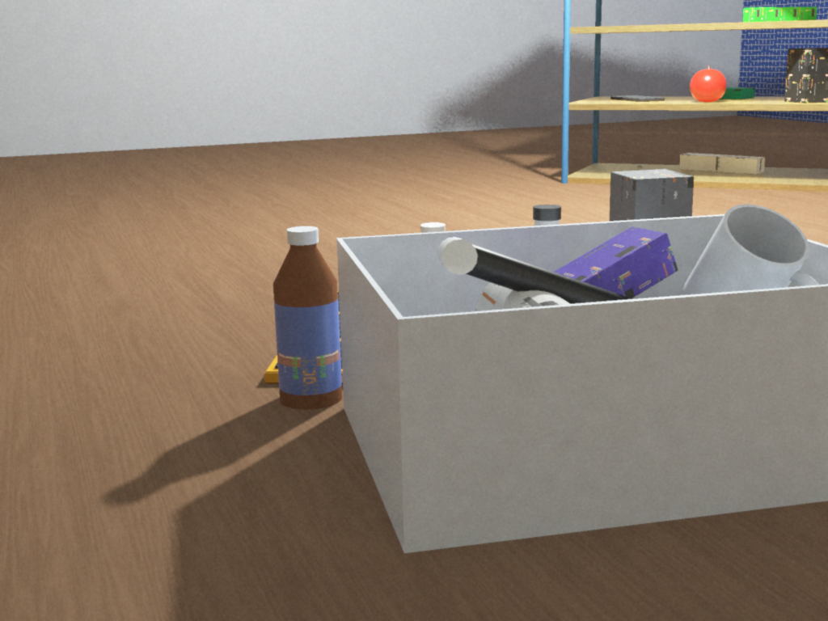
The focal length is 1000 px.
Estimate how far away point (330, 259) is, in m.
1.677
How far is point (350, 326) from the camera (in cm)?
89.4
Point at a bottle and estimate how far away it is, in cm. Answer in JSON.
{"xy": [307, 325], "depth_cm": 96.5}
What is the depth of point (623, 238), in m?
0.872
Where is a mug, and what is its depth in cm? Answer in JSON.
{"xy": [745, 267], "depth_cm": 76.6}
